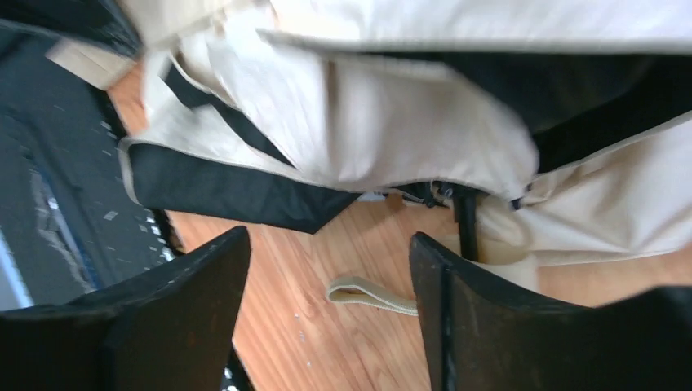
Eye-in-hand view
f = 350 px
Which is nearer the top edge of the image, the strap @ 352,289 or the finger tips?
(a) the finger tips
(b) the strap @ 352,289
a
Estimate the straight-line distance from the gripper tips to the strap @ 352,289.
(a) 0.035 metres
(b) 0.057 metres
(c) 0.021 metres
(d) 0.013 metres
b
